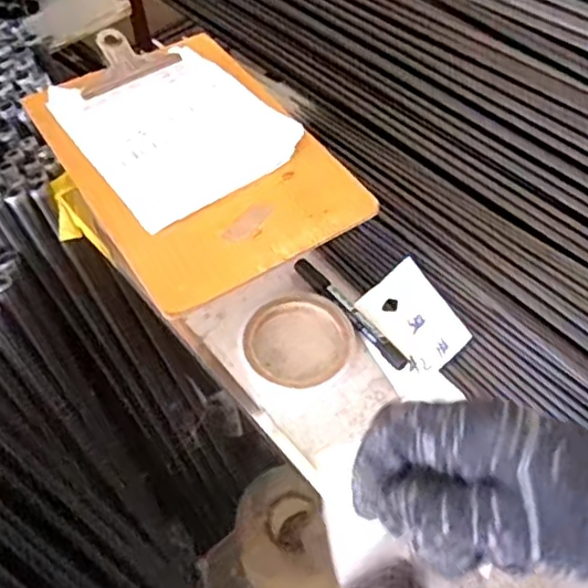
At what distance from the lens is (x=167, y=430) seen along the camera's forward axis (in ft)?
3.120

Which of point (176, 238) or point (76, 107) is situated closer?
point (176, 238)

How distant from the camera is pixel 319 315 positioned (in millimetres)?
595

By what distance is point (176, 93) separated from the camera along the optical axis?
605mm

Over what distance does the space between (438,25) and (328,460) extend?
63.5 cm

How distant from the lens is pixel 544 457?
27.1 cm

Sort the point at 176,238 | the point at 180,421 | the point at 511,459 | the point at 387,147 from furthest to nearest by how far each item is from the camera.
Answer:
1. the point at 180,421
2. the point at 387,147
3. the point at 176,238
4. the point at 511,459

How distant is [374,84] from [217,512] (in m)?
0.669

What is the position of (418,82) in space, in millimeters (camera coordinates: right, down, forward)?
(140, -238, 745)

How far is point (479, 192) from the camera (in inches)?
26.32

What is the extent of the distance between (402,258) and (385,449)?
0.334 metres

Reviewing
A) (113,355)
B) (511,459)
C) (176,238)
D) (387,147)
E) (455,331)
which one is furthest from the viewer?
(113,355)

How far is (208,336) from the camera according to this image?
0.597 meters

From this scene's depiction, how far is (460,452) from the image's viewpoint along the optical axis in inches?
11.37

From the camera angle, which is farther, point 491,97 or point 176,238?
point 491,97

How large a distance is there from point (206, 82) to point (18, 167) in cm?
23.2

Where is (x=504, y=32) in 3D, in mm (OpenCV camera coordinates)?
(253, -314, 792)

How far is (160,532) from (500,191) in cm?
62.2

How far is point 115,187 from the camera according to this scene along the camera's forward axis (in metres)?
0.545

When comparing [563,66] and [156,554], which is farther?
[156,554]

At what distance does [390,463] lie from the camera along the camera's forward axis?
29.9 centimetres

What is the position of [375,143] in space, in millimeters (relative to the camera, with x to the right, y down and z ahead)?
(87, -162, 714)

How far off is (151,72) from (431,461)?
0.478 metres
